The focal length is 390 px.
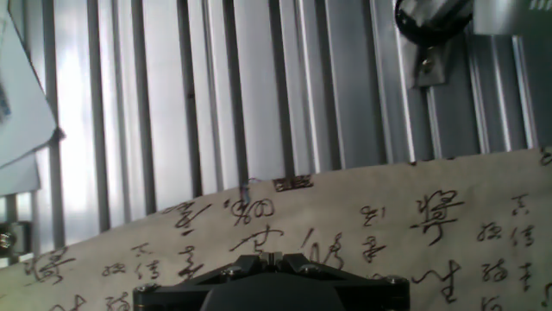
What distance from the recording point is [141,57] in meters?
0.338

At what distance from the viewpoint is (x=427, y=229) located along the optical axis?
0.317 m

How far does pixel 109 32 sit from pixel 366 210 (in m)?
0.267

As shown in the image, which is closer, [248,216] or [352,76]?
[248,216]

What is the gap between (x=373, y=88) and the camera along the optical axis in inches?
13.02

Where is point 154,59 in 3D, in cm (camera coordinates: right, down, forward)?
(-10.7, -8.0, 33.7)

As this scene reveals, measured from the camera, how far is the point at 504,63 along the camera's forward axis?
330 mm

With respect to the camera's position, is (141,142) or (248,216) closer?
(248,216)

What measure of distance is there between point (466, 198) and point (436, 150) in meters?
0.044

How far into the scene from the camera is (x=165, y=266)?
0.320 meters

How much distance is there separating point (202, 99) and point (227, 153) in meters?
0.051

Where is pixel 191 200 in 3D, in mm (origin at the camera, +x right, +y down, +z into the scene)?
(-71, 40, 319)

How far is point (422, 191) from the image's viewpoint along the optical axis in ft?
1.037

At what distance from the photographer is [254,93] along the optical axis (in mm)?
333

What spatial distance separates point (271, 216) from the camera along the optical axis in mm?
315

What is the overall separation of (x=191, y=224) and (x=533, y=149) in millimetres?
283

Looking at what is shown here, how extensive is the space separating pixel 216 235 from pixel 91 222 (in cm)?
10.7

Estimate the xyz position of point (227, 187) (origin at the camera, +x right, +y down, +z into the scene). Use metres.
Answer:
(-0.043, 0.029, 0.327)

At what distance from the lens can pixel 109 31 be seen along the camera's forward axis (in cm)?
34.0
